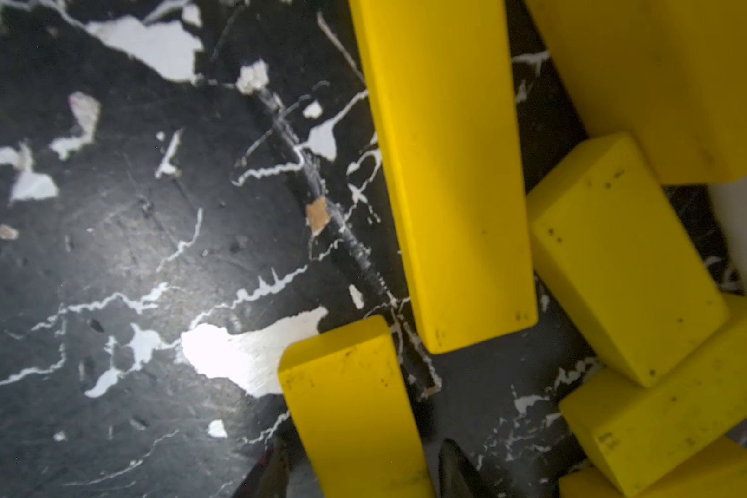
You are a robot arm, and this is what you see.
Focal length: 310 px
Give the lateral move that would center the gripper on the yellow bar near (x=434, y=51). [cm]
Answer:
right by 1.3
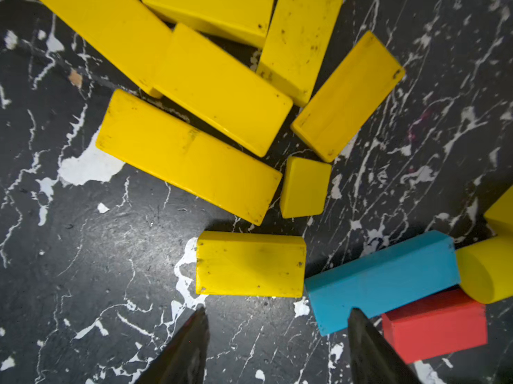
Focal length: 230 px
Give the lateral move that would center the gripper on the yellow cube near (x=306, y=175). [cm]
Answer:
right by 1.3
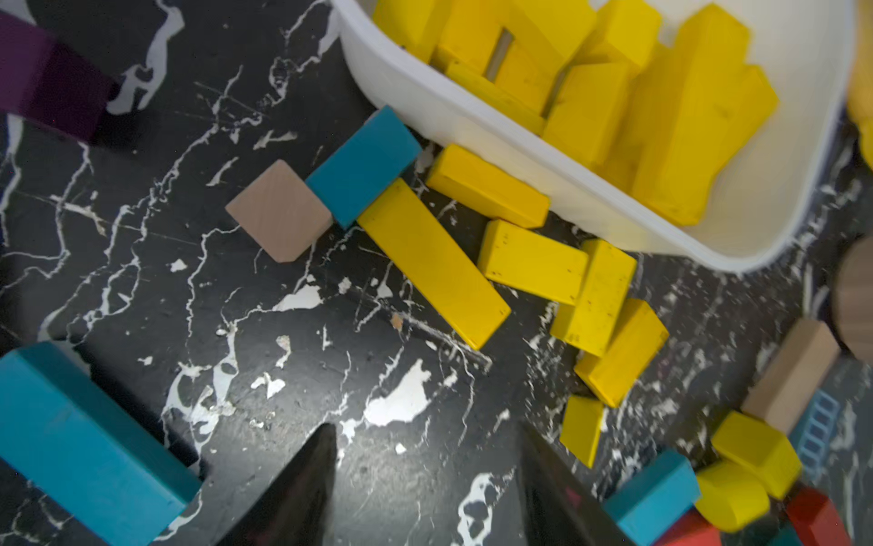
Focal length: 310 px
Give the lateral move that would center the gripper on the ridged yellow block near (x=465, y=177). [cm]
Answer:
right by 1.7
